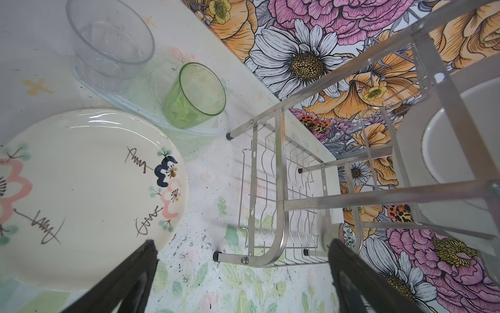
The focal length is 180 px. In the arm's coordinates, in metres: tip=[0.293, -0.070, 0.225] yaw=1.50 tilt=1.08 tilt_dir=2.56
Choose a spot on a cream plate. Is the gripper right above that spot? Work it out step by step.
Cream plate: at (94, 174)
Where the gripper would land: (133, 241)
Error right in the image ≈ -0.061 m
Error up in the image ≈ 0.075 m
Image right, in the arm's axes = (cos(yaw), sin(yaw)) = (cos(1.50), sin(1.50)) = (0.071, 0.997)
Image up, in the arm's axes = (-sin(yaw), cos(yaw)) = (-0.997, 0.071)
Move = error right * image right + error up * image up = -0.061 * (0.071, 0.997) + 0.075 * (-0.997, 0.071) = (-0.079, -0.055) m
New position = tip + move = (0.293, -0.070) + (-0.079, -0.055) = (0.214, -0.125) m
Distance to move = sqrt((-0.079)^2 + (-0.055)^2) = 0.096 m
Lined up (within 0.02 m)? 0.096 >= 0.02, so no
